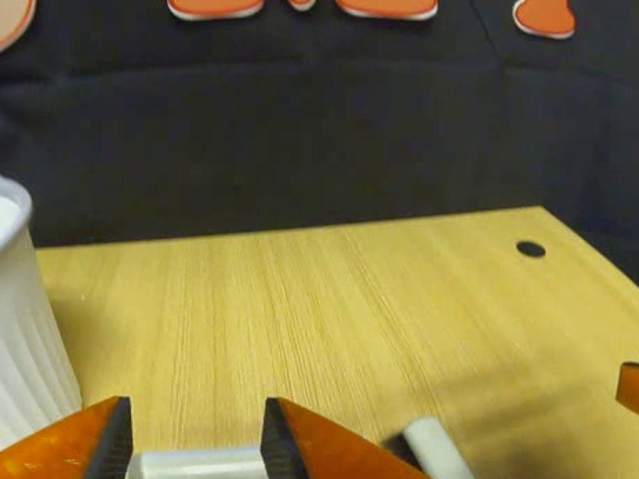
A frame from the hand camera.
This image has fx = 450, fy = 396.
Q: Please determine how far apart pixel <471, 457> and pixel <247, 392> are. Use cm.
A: 18 cm.
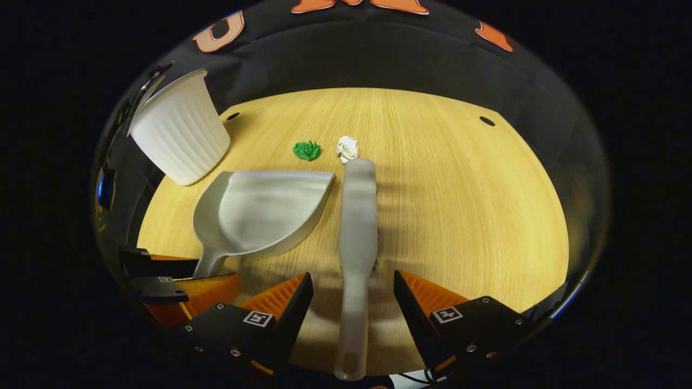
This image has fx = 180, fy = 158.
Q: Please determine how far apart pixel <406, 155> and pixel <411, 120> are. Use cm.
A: 13 cm.
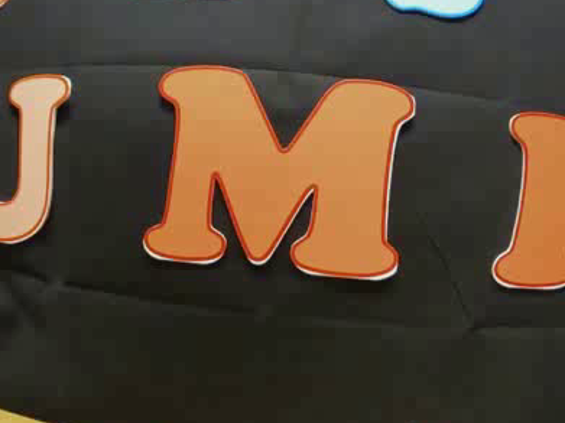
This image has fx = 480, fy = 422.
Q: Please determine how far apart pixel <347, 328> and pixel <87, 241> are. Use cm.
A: 40 cm.
